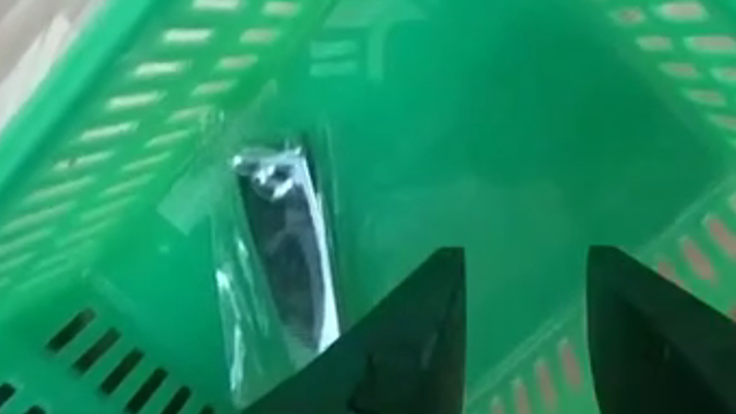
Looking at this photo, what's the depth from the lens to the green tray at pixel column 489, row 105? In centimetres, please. Depth: 14.5 centimetres.
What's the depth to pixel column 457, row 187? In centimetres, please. That's 15.2 centimetres.
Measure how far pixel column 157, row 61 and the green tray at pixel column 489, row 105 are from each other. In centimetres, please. It comes to 6.8 centimetres.
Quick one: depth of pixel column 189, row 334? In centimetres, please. About 17.2 centimetres from the camera.
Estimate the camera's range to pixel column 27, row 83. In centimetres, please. Maybe 16.4 centimetres.
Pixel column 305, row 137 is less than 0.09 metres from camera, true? No
